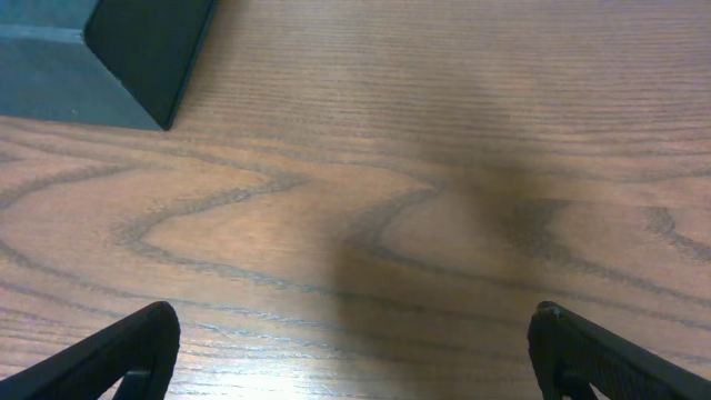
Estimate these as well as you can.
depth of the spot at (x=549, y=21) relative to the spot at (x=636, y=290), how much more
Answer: 7.2 centimetres behind.
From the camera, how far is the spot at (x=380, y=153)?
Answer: The camera is 22.9 centimetres from the spot at (x=380, y=153).
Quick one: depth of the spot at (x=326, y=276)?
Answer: Somewhere near 20.2 centimetres.
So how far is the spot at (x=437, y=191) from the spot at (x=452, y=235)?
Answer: The distance is about 2.8 centimetres.
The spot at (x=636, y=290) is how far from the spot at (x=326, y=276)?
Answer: Close to 16.9 centimetres.
